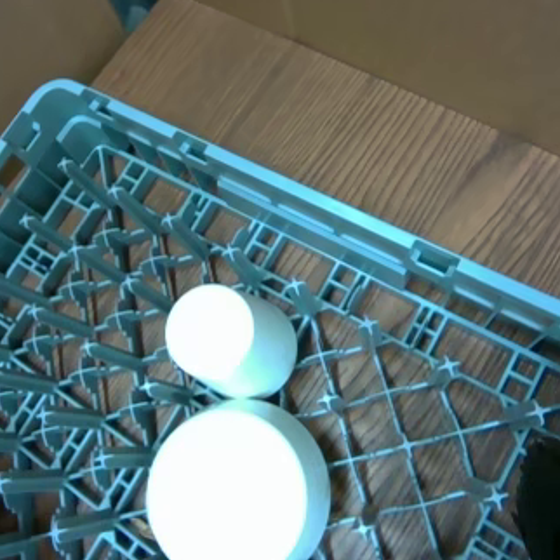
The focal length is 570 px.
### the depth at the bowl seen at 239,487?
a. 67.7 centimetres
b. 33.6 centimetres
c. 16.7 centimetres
b

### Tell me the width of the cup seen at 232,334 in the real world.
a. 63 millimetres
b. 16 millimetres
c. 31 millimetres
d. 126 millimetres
a

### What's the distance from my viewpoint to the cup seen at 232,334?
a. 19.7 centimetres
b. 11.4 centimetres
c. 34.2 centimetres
c

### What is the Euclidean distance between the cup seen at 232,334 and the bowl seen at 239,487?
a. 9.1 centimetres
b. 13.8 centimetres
a

